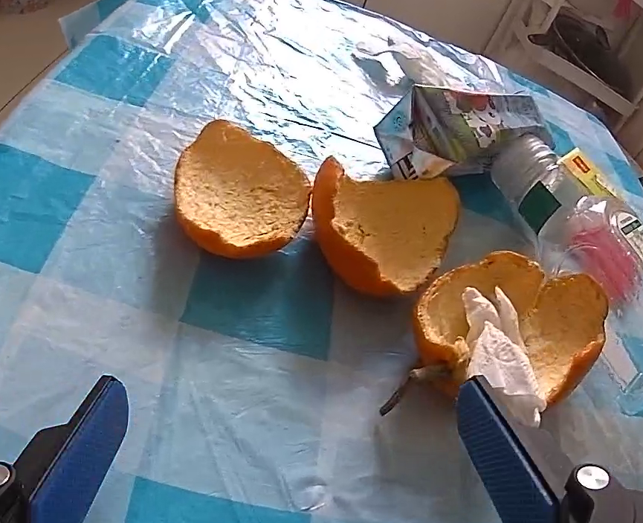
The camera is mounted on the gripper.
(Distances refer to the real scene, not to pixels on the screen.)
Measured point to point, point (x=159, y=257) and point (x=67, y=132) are 8.6 centimeters apart.
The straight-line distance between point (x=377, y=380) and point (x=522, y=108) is 17.8 centimeters.
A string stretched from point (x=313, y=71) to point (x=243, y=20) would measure 7.5 centimeters.
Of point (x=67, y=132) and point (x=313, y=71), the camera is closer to point (x=67, y=132).
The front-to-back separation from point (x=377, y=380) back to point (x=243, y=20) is 13.7 centimeters.
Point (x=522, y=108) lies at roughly 23.7 centimeters from the camera.
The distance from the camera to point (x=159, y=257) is 16.5 centimeters.
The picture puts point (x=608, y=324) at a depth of 23.2 centimeters.
